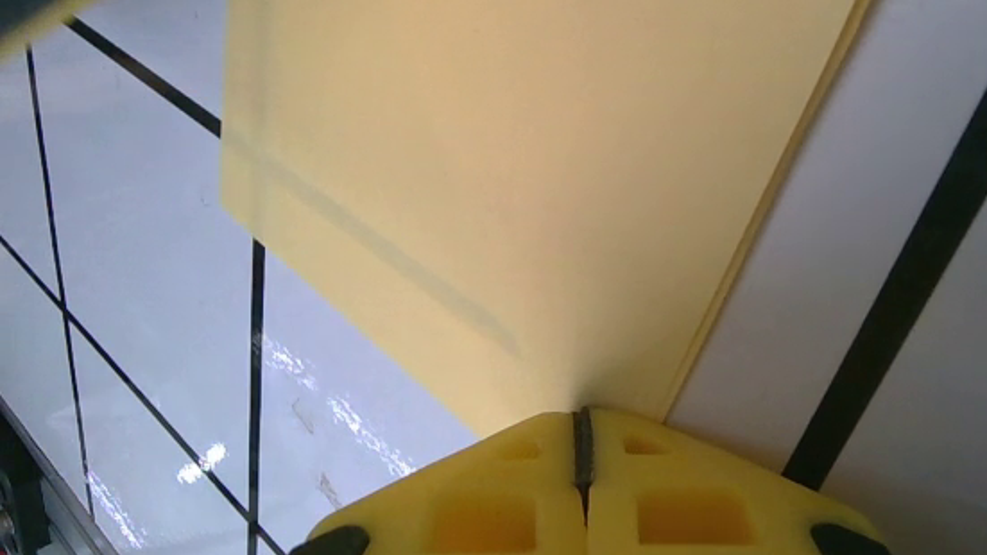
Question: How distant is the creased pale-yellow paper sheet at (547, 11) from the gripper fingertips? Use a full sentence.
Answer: From the fingertips, the distance to the creased pale-yellow paper sheet at (547, 11) comes to 56mm.

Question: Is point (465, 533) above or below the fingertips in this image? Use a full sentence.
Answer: In the image, point (465, 533) is below the fingertips.

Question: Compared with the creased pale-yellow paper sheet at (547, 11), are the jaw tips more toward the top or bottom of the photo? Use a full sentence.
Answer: The jaw tips are nearer the bottom of the photo than the creased pale-yellow paper sheet at (547, 11).

